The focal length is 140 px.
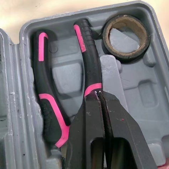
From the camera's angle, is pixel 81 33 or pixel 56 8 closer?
pixel 81 33

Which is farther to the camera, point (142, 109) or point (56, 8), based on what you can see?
point (56, 8)

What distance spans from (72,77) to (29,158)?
0.230ft

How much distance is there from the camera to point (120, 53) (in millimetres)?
118

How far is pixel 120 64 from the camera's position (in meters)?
0.119

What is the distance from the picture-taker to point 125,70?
0.120 metres

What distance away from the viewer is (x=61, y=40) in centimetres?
12.8

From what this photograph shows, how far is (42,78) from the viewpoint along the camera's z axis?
0.376ft

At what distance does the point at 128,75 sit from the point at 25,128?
3.66 inches

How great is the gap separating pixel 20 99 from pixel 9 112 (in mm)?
12

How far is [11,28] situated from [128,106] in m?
0.134

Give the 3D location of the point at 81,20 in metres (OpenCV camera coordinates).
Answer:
(-0.003, -0.056, 0.121)

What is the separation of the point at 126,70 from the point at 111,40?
3.0 centimetres

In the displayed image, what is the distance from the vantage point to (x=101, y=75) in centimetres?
11.5

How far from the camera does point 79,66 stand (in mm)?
122

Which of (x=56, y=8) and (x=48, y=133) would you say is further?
(x=56, y=8)

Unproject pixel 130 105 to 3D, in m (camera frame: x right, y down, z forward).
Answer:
(0.038, 0.017, 0.114)

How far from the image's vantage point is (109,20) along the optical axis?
123 mm

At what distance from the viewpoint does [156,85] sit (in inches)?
4.54

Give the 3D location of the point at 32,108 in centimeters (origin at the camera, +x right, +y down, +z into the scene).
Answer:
(-4.1, 1.9, 11.1)
